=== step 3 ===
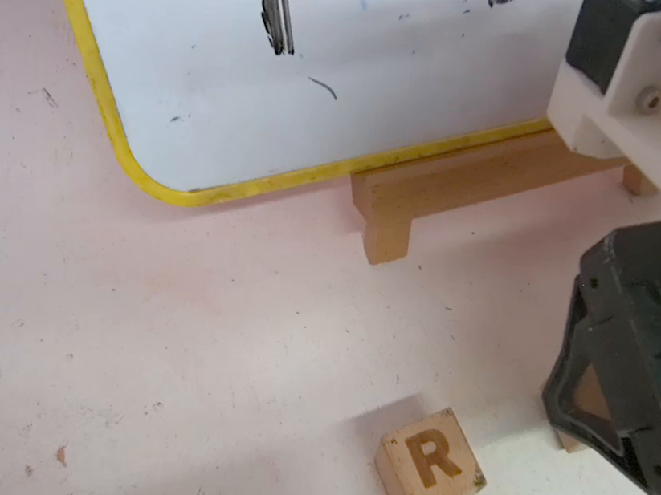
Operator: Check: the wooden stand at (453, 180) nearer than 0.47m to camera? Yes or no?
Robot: yes
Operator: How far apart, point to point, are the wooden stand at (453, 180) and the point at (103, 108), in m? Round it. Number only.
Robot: 0.13
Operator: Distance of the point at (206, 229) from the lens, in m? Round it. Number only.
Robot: 0.27
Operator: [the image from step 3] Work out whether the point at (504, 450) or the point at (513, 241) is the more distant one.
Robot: point at (513, 241)
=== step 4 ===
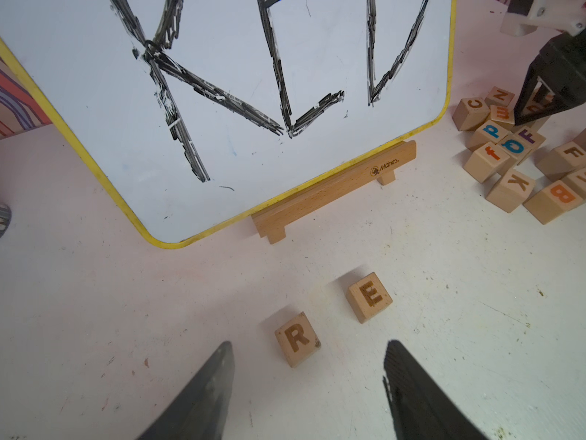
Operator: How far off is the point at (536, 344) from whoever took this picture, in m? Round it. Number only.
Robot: 0.21
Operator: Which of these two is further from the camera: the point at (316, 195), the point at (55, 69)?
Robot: point at (316, 195)
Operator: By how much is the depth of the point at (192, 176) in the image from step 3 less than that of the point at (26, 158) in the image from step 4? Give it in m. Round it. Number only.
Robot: 0.17
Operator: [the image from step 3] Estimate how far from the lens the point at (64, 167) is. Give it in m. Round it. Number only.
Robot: 0.29
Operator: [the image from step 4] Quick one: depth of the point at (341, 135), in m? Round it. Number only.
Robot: 0.24
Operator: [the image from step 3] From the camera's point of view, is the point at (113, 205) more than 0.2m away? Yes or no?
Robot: yes
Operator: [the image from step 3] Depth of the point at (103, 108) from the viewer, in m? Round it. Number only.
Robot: 0.19
